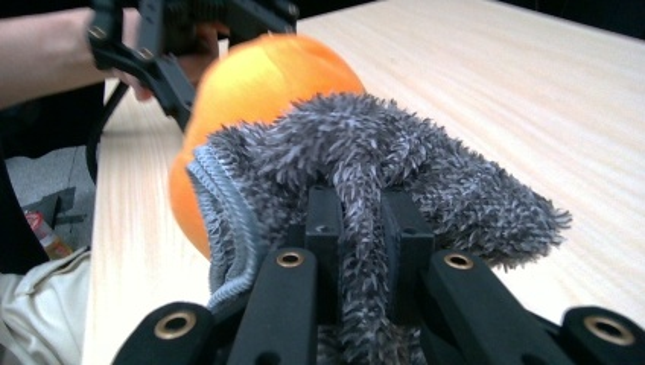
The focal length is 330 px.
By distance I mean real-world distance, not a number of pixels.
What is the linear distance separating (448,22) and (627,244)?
39.9 cm

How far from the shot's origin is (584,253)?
196 mm

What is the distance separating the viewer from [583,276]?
0.611ft

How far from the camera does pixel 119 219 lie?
0.26 metres

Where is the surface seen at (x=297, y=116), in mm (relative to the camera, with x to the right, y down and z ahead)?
(-8, -21, 106)

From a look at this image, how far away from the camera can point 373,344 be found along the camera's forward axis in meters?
0.08

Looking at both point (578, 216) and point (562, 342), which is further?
point (578, 216)

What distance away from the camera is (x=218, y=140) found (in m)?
0.10

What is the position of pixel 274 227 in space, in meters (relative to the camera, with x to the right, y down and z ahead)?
(-0.013, 0.012, 0.091)

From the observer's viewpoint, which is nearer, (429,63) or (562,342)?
(562,342)

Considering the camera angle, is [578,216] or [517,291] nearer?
[517,291]

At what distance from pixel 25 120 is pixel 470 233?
44.4 cm

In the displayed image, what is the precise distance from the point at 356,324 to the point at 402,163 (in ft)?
0.15

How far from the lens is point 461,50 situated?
1.355 feet

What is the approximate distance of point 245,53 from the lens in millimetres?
133

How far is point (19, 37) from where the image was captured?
25.5 centimetres

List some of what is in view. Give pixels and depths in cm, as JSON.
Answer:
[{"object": "ball", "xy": [266, 78], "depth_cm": 12.5}, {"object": "cloth", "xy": [458, 183], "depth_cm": 9.7}]

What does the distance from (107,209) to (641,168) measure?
40.9 cm
